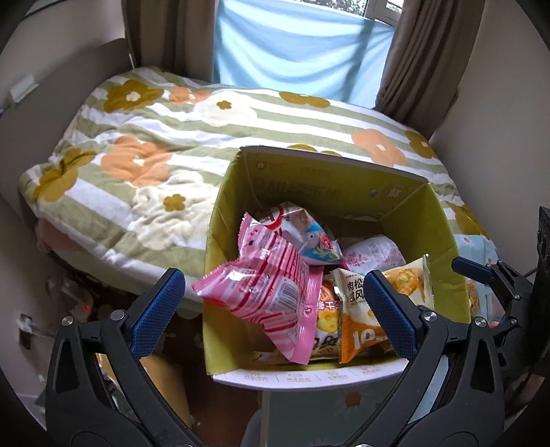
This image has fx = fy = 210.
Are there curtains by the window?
Yes, dark curtains hang on both sides of the window.
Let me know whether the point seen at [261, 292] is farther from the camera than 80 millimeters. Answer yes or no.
Yes.
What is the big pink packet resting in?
It is in the olive-green open box, on top of other packets.
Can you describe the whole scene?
A robot's black gripper is held over an open olive-green container filled with colourful packets. Behind it is a bed with a floral, striped cover, and beyond that a window with dark curtains. Part of another black device can be seen at the right edge.
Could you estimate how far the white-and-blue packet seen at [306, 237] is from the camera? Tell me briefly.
Its depth is about 274 millimeters.
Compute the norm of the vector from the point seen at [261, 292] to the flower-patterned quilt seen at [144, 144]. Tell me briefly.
Best guess: 806 millimeters.
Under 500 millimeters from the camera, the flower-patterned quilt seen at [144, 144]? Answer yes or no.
No.
